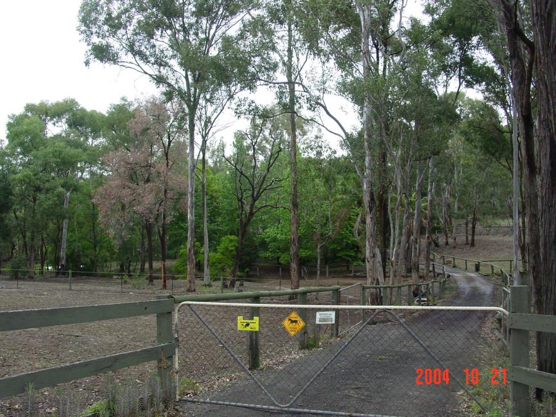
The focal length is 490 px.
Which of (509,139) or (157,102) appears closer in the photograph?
(509,139)

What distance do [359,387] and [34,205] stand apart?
44392mm

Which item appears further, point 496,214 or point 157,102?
point 496,214

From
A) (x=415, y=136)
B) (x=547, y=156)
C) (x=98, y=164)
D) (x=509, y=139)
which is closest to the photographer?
(x=547, y=156)

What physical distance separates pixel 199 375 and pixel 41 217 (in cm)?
4211

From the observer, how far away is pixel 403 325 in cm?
522

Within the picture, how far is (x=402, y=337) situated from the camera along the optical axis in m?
11.2

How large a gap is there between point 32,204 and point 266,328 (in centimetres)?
3938

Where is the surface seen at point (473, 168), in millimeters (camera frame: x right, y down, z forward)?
(22478, -4545, 55938)

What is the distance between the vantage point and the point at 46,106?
56406 millimetres

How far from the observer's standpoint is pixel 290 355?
354 inches

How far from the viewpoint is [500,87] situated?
29.3m

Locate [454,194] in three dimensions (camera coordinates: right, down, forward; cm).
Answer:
(2246, -181, 6197)

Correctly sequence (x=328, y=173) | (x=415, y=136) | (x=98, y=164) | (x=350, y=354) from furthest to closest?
1. (x=98, y=164)
2. (x=328, y=173)
3. (x=415, y=136)
4. (x=350, y=354)

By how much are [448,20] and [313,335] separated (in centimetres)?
2270

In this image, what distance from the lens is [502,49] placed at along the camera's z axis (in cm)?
2256

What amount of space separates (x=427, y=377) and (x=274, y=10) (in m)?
23.0

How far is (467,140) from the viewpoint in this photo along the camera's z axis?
3541 centimetres

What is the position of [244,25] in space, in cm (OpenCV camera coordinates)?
(-214, -1162, 3092)

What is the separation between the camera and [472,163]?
55469 mm

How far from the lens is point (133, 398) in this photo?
525 centimetres

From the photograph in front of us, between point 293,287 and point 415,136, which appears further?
point 293,287

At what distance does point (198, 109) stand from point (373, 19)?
1566cm
